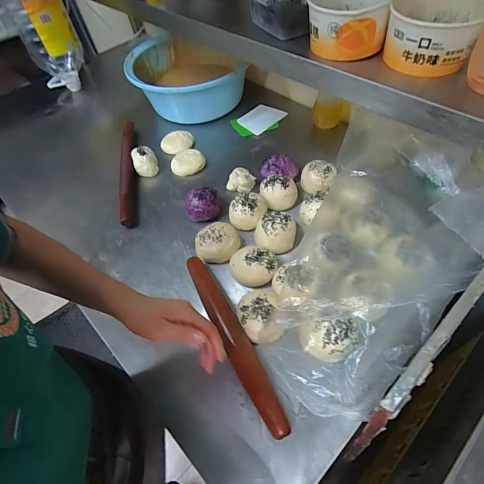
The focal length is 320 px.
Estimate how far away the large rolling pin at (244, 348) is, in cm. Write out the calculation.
Edges: (192, 256), (283, 438)
Physical size ≈ 34.5 cm
Size in pixels = sqrt((283 - 192)^2 + (438 - 256)^2) = 203 px
Distance = focal length * physical size / size in pixels = 320 * 34.5 / 203 = 54.4 cm
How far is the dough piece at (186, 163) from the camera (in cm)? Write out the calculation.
Edges: (170, 163), (206, 163)
Physical size ≈ 9.7 cm
Size in pixels = 206 - 170 = 36 px
Distance = focal length * physical size / size in pixels = 320 * 9.7 / 36 = 86.2 cm
